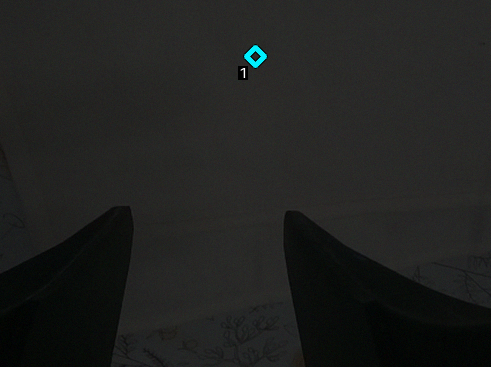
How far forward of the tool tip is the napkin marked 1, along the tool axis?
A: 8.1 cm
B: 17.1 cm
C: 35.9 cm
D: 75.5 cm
A
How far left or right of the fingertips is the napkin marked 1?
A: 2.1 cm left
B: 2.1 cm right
B
